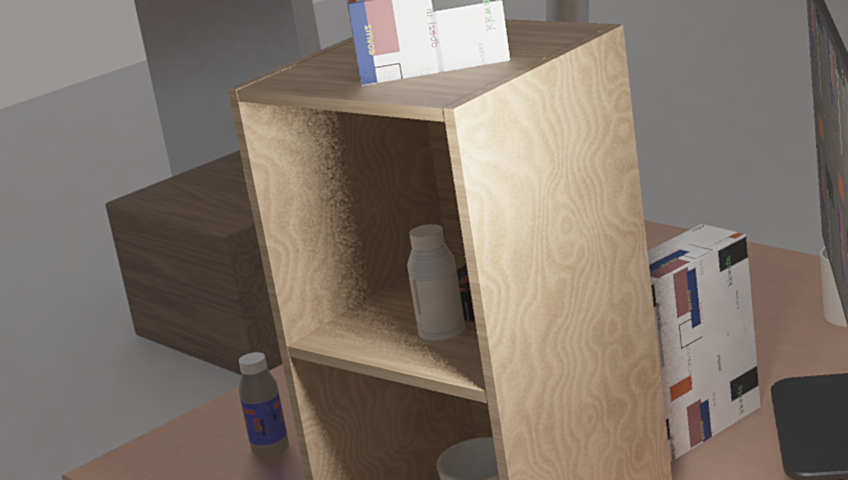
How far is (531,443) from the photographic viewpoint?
1395mm

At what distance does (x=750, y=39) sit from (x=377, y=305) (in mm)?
4377

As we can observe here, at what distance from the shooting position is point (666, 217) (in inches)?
166.26

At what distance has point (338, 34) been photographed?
6.72m

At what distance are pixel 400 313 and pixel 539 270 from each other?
0.21 m

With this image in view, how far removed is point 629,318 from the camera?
58.73 inches

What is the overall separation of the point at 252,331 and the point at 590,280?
225.7 centimetres

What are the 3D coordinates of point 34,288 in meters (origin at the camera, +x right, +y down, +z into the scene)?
(-1.072, 0.133, 4.436)

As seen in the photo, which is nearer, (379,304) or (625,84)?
(625,84)

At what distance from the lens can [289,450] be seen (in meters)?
1.87

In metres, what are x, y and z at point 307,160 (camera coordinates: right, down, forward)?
(-0.108, -0.074, 1.495)

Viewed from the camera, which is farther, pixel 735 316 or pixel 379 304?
pixel 735 316

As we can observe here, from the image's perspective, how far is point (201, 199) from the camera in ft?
12.46

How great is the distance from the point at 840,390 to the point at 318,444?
24.05 inches

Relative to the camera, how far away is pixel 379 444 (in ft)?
5.33

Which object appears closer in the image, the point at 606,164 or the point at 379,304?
the point at 606,164

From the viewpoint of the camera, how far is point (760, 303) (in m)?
2.06
